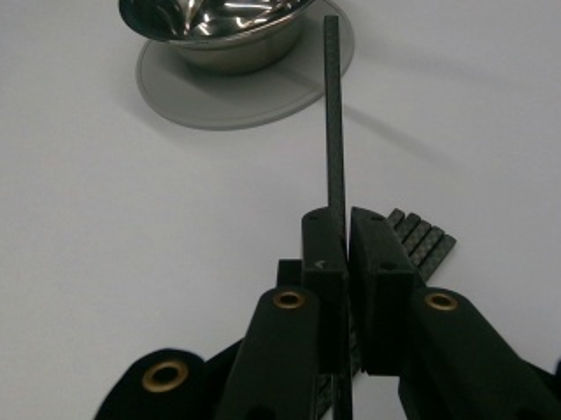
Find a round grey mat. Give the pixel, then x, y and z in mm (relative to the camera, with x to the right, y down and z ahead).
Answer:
[239, 90], at (-27, -79, 252)

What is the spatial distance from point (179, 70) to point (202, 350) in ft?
0.636

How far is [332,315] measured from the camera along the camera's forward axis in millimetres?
78

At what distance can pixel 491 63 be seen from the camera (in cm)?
23.8

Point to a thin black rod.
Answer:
(332, 114)

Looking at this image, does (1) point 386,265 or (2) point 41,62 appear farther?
(2) point 41,62

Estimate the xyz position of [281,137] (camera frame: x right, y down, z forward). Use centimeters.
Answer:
(0.1, -4.4, 23.1)

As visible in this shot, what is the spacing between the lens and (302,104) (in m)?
0.238

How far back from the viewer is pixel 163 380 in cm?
5.9

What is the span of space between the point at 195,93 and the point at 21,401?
0.192 meters

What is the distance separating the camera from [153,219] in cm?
21.3

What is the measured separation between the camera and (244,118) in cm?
23.9

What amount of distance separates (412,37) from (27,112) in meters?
0.280

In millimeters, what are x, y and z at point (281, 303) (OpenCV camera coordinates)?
(0, 18, 71)

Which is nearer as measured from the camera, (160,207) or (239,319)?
(239,319)

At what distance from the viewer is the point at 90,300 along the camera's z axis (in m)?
0.193

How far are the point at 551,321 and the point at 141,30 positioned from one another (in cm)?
25.6

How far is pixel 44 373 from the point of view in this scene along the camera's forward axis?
178 mm

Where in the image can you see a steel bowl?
[221,27]
